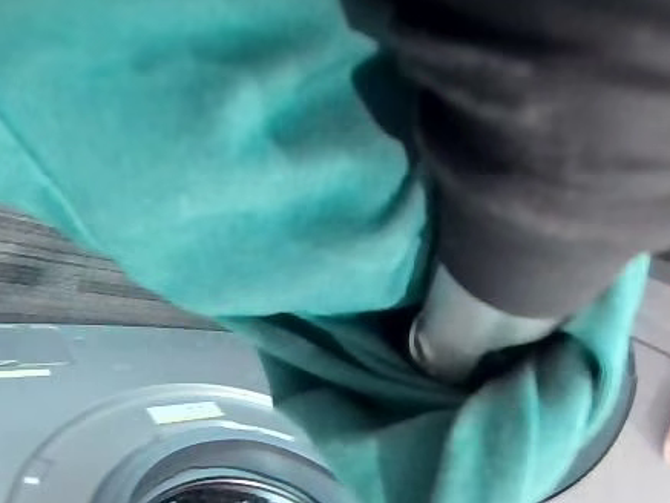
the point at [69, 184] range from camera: 9 cm.
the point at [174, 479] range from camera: 51 cm.
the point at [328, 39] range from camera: 9 cm.
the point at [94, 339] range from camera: 63 cm.
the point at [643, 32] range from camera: 8 cm.
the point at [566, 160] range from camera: 9 cm.
